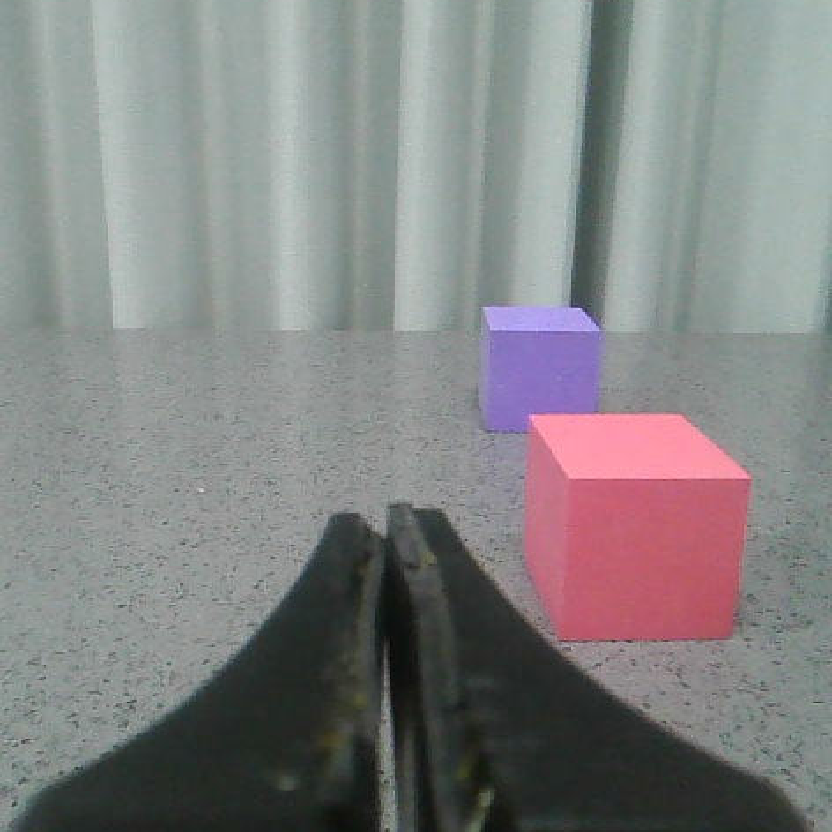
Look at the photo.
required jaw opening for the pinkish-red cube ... 3.1 inches
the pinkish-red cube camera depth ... 11.1 inches
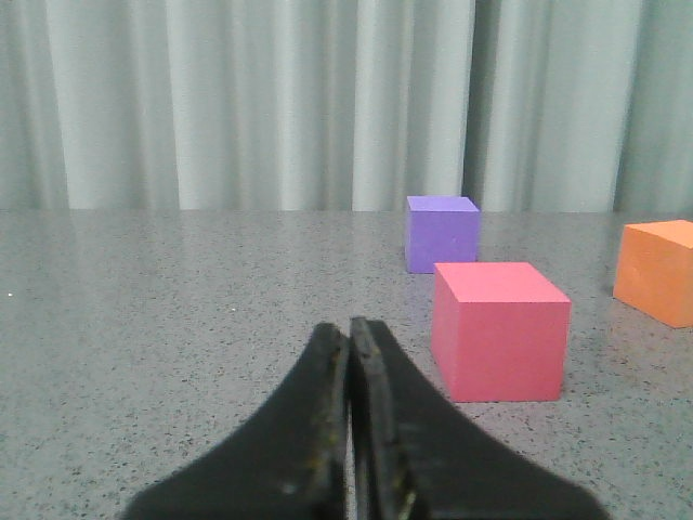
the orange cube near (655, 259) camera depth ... 15.7 inches
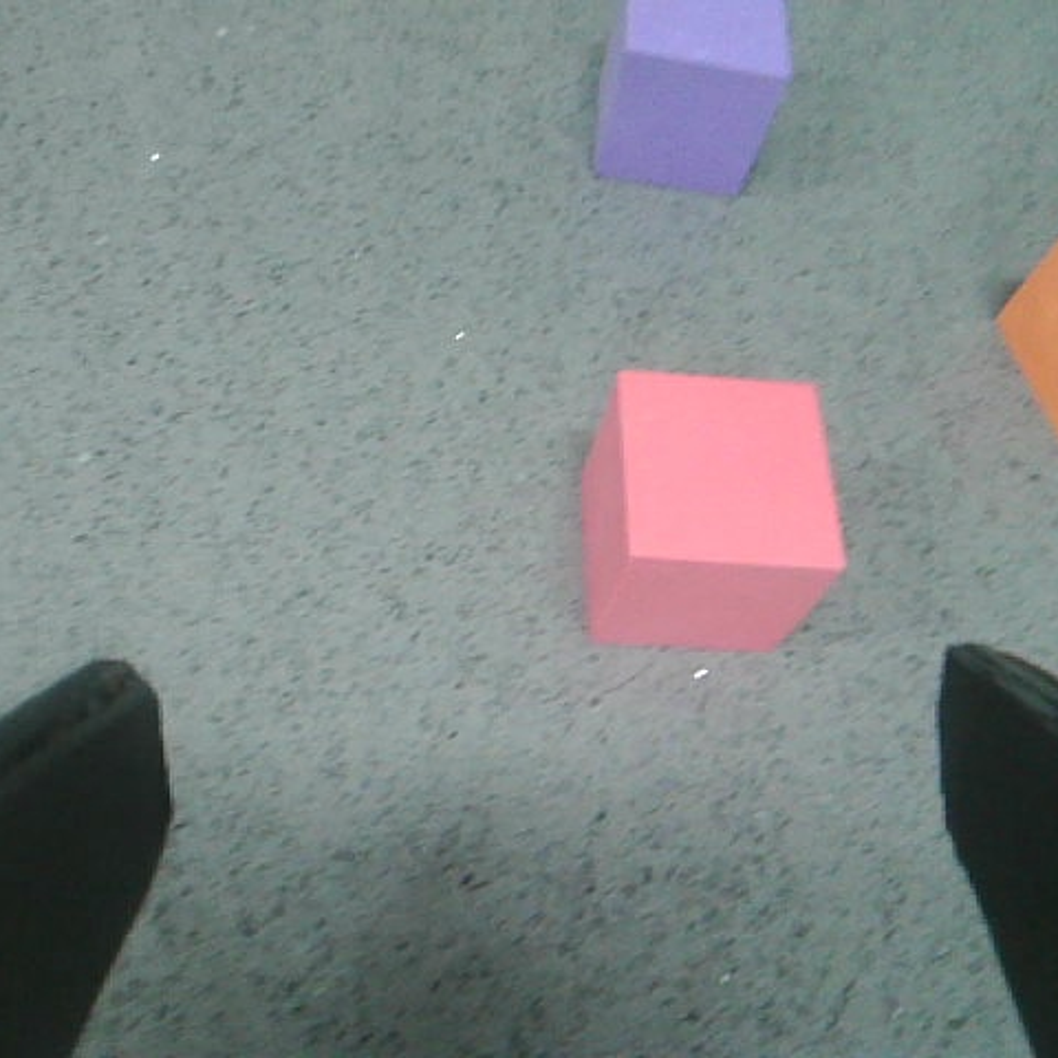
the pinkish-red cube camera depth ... 11.4 inches
